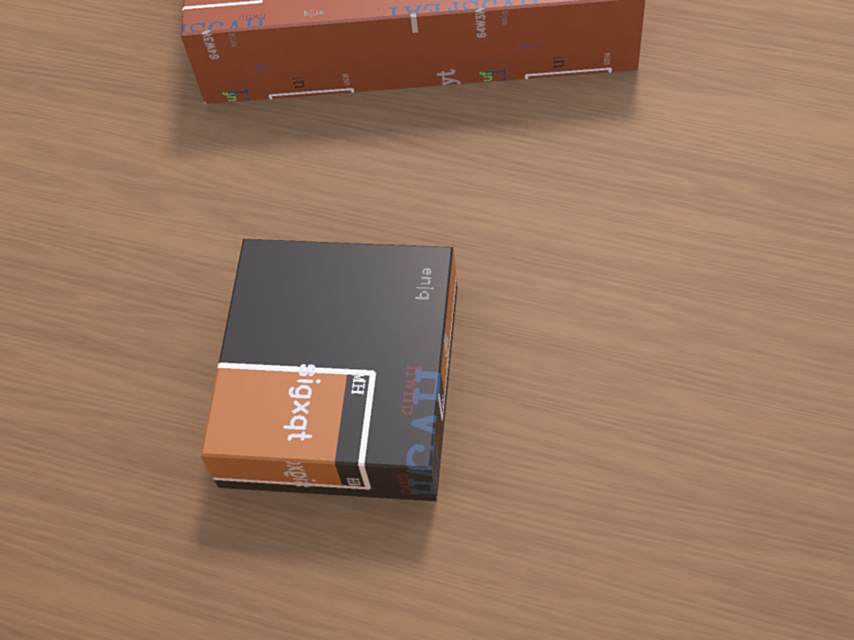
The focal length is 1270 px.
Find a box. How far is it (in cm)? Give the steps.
Position in the image: (334, 370)
Edges: (321, 493), (337, 243)
Size in the image = sqrt((337 - 321)^2 + (493 - 243)^2) = 251 px
Physical size ≈ 8.4 cm
Depth = focal length * physical size / size in the image = 1270 * 8.4 / 251 = 42.5 cm
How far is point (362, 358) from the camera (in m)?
0.406
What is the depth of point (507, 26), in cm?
46.6
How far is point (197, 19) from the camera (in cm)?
46.6
